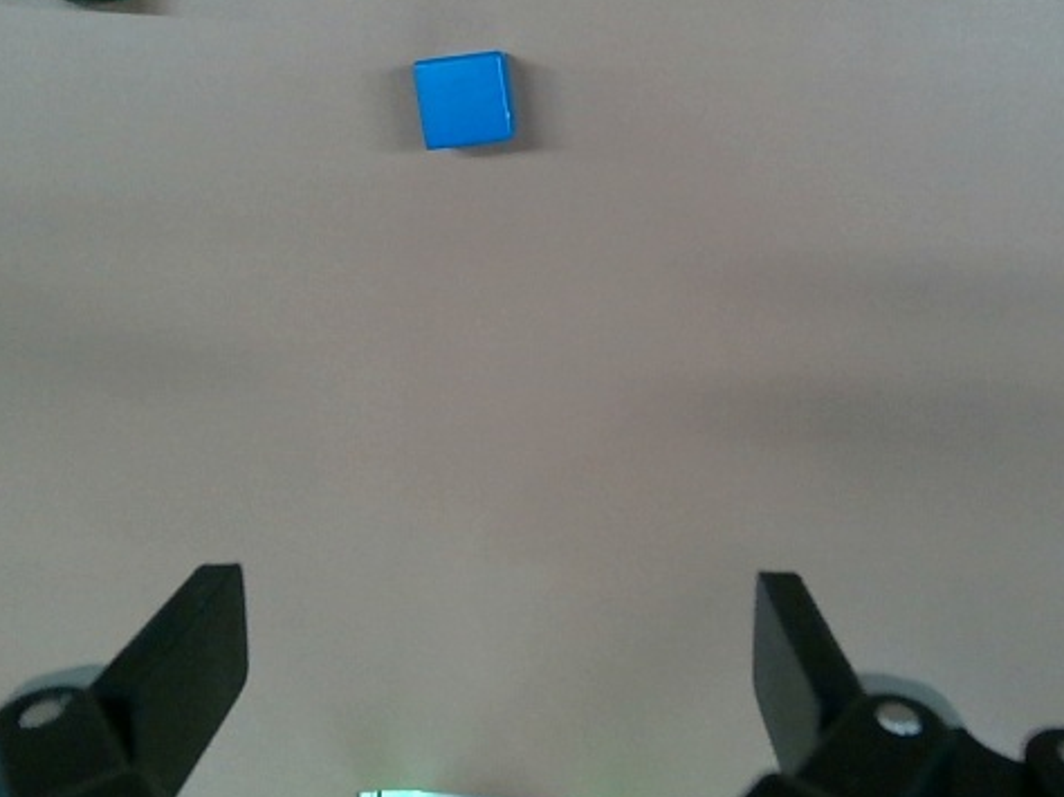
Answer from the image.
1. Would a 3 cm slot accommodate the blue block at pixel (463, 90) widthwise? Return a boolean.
false
